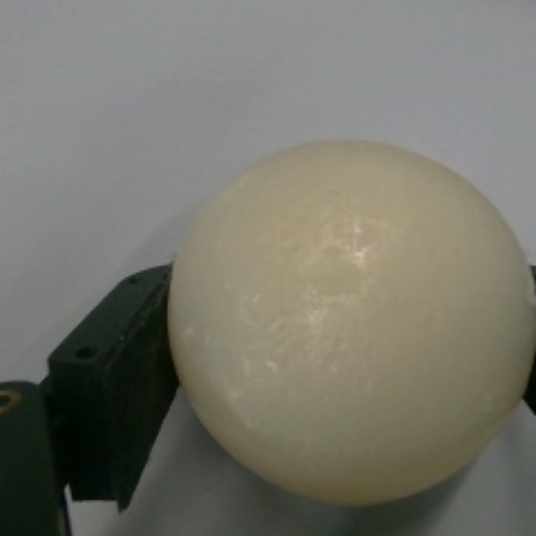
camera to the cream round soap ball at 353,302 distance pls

6.9 cm

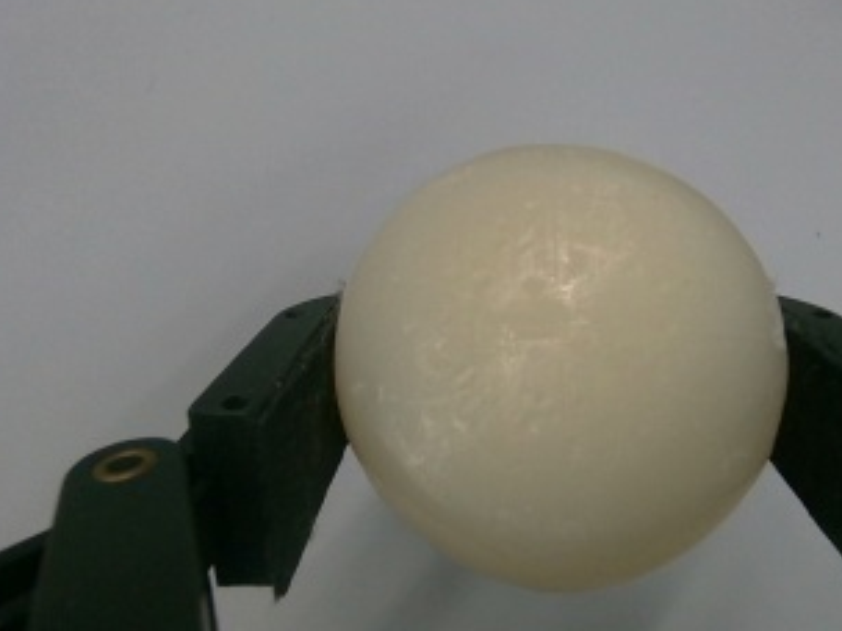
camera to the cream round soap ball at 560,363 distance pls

7.1 cm

